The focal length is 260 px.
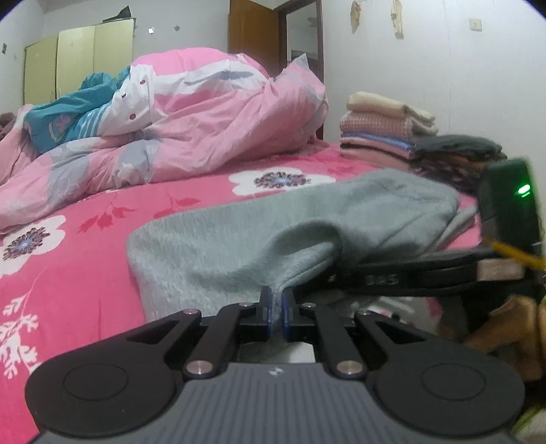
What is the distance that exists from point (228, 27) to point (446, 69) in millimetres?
2088

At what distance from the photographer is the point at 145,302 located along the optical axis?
0.19 m

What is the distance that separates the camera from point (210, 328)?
81mm

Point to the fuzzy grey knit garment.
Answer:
(239, 239)

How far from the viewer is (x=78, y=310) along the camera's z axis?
0.656 ft

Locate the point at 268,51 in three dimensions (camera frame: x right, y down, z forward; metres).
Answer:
(-0.076, -2.063, 2.359)

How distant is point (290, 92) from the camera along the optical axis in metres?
0.68

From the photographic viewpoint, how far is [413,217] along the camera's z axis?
303 mm

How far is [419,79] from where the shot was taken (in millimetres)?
1277

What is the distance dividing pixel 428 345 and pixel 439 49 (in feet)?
6.10

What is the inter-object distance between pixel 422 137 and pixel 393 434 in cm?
81.3

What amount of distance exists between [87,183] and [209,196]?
0.39 metres

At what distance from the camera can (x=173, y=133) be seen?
691 millimetres

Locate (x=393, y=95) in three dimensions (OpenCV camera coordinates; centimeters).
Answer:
(85.8, -100.2, 150.9)

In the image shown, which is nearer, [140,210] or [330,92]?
[140,210]

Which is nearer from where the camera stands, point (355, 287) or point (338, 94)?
point (355, 287)

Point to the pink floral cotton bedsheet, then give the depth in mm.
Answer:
(85, 273), 263 mm

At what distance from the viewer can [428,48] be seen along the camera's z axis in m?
1.11

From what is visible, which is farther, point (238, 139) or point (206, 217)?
point (238, 139)
